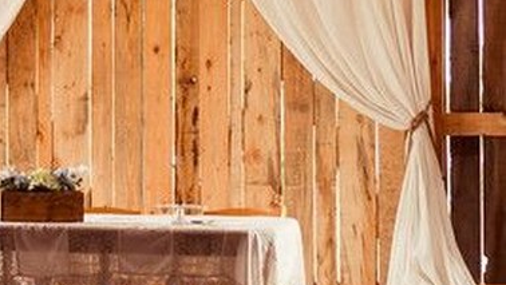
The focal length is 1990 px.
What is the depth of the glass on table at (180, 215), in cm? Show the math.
Edges: (156, 213), (204, 215)
Actual size ≈ 23.1 cm
Size in the image = sqrt((204 - 156)^2 + (215 - 213)^2) = 48 px
Depth = focal length * actual size / size in the image = 1990 * 23.1 / 48 = 957.7 cm
